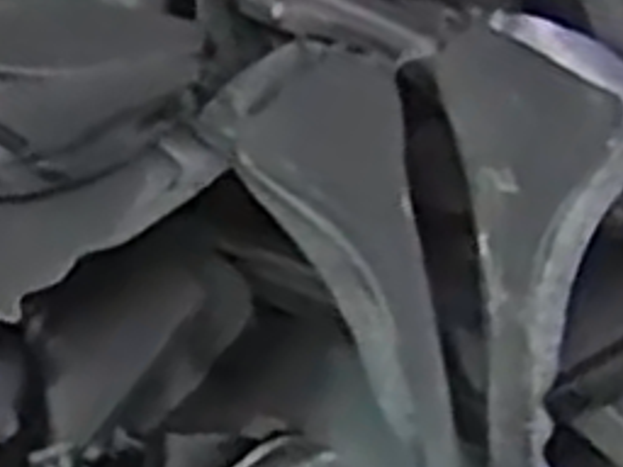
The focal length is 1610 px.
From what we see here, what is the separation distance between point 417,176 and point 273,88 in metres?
0.064

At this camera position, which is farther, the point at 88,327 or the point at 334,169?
the point at 334,169

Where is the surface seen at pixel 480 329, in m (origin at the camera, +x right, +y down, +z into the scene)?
(0.057, 0.032, 0.539)

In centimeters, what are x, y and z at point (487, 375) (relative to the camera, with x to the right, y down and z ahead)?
(5.9, 4.7, 53.2)

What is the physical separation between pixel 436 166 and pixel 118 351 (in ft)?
0.513

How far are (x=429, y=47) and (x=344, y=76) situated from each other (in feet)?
0.115

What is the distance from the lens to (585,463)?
52.5cm

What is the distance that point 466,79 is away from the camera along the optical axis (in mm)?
603

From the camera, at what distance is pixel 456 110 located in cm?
59.3

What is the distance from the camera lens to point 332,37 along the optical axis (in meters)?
0.652

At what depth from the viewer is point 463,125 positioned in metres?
0.588

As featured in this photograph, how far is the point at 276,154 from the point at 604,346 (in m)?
0.134

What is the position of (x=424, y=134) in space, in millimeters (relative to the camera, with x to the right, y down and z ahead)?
(42, -37, 601)

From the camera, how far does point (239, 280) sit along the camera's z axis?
1.797 ft

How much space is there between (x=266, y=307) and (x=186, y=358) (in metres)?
0.055

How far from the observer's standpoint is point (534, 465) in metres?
0.503

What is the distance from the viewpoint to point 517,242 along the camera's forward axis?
55.1 centimetres

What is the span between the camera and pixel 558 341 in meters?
0.530
